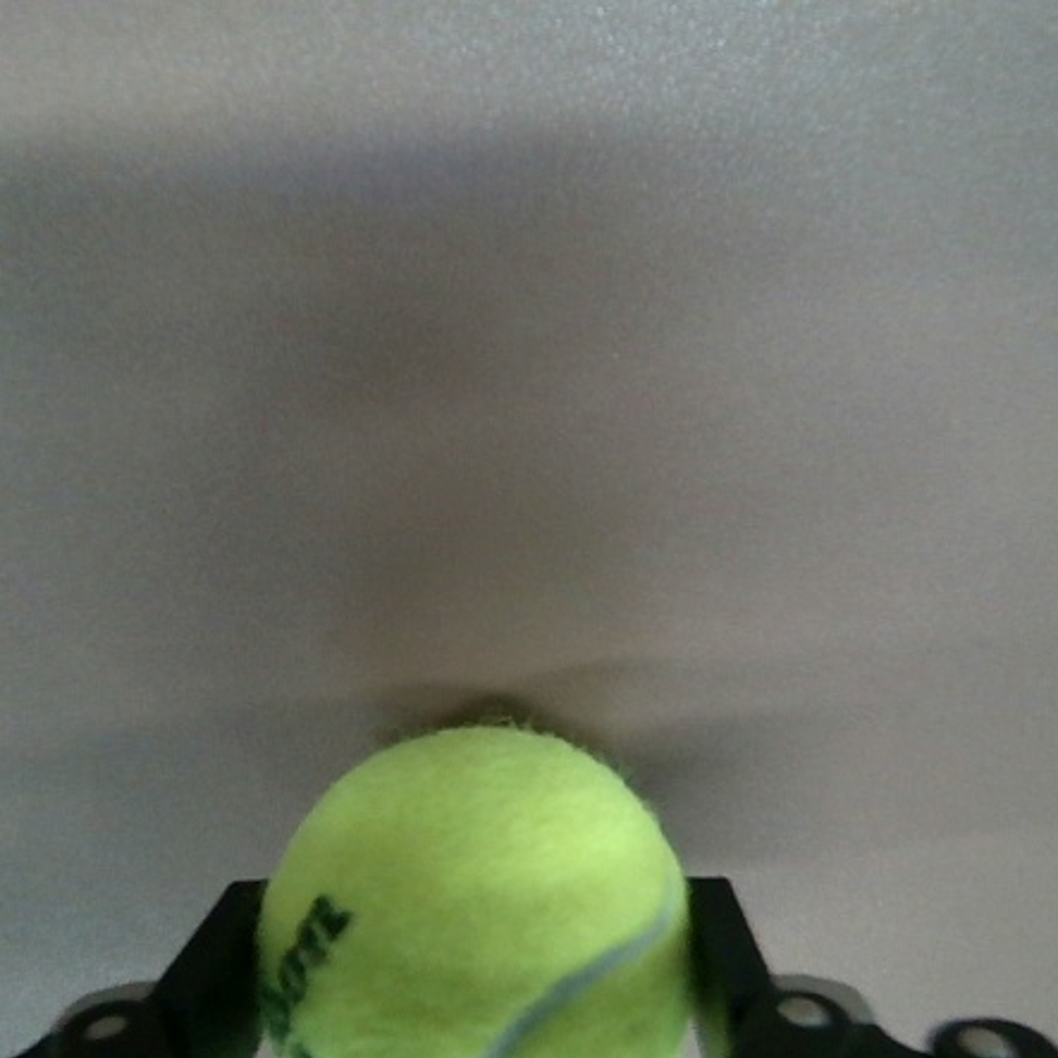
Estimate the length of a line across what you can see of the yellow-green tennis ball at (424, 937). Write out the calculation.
True size ≈ 6.1 cm
Edge pixels: (259, 937), (686, 937)
Apparent size = 686 − 259 = 427 px
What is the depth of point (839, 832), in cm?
17.9
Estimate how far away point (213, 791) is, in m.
0.168
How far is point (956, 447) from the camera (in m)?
0.145
